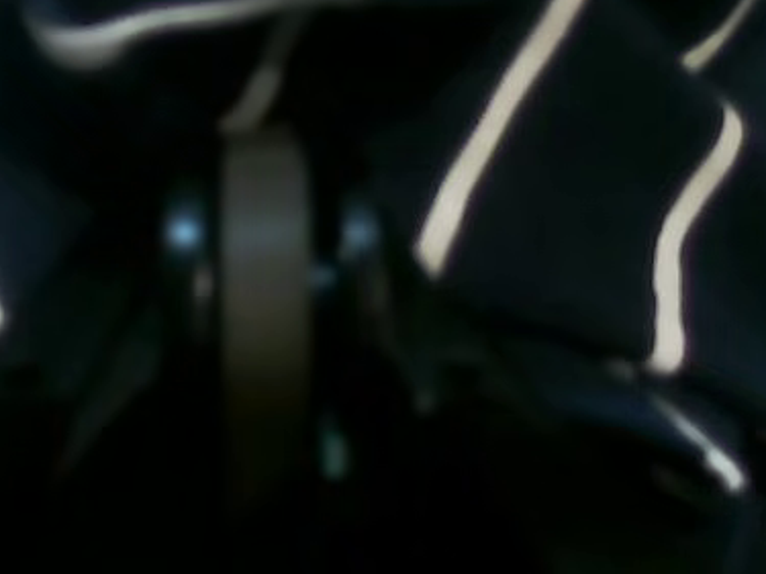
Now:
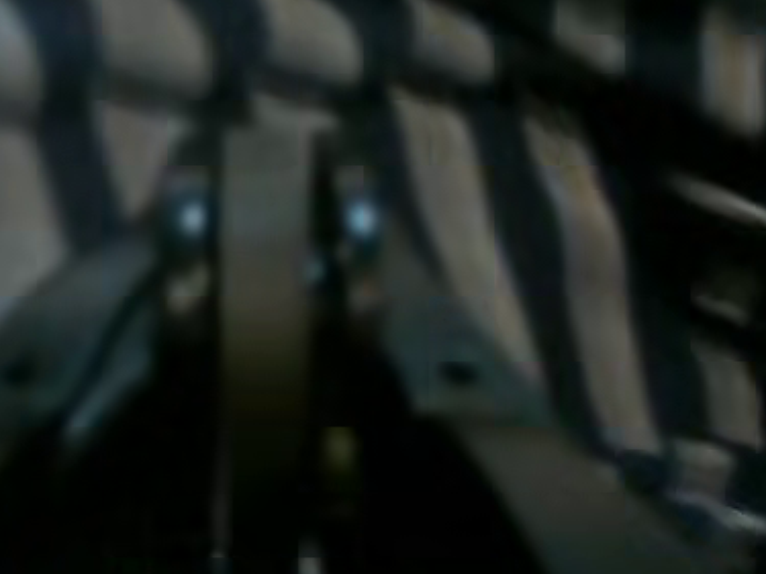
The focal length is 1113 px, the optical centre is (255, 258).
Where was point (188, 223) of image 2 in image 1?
on the gripper
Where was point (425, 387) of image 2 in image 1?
on the gripper
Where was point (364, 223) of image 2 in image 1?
on the gripper
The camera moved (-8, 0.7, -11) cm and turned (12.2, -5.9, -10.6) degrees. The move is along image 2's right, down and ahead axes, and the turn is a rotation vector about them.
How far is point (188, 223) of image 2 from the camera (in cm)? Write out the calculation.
Match in image 1: it moves with the camera, so can't triangulate
Estimated depth ≈ 10.1 cm
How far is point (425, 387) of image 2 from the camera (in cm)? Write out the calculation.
Match in image 1: it moves with the camera, so can't triangulate
Estimated depth ≈ 8.2 cm
